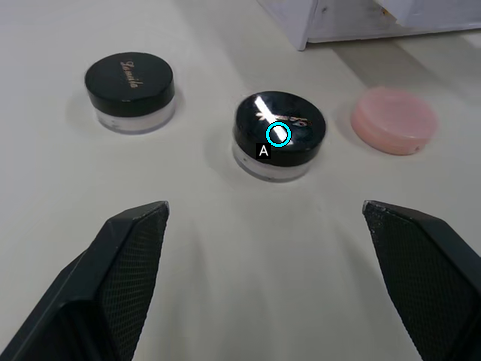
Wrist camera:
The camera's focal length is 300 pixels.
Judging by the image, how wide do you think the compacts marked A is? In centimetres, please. 4.7 cm.
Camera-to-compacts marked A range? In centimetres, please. 15.9 cm.
